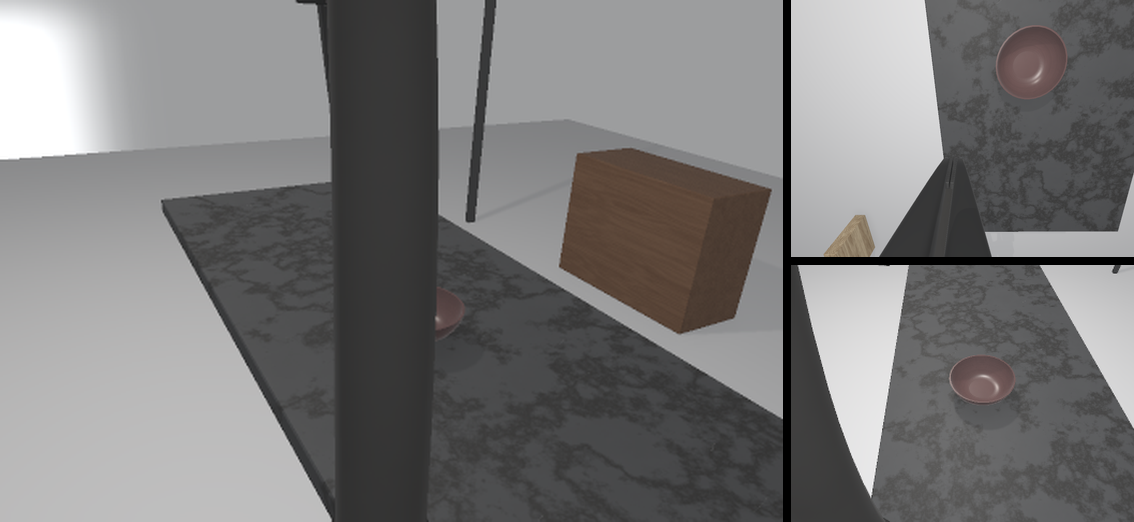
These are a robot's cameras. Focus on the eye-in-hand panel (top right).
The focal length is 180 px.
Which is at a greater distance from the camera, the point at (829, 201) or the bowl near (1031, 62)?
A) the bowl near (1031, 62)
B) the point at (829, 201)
B) the point at (829, 201)
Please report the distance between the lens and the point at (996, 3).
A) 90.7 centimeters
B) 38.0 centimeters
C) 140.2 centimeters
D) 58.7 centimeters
B) 38.0 centimeters
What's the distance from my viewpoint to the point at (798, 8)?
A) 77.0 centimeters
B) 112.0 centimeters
B) 112.0 centimeters
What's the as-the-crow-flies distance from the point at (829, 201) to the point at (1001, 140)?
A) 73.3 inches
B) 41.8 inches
A) 73.3 inches
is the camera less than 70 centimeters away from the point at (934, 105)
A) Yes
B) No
B) No
